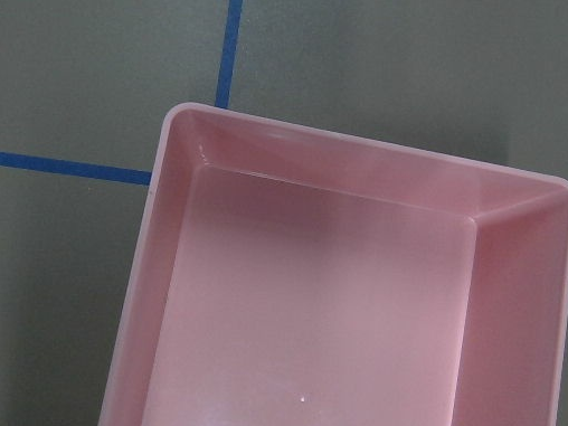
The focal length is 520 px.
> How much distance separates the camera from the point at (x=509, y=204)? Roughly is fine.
36 centimetres
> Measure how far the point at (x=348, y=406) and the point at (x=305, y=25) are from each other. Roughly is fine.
29 centimetres
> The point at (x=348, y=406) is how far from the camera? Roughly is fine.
37 centimetres
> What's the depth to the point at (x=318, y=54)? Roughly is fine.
41 centimetres
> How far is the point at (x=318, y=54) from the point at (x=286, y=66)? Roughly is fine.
3 centimetres
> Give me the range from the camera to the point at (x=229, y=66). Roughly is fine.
40 centimetres
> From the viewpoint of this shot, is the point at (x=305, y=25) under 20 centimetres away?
no
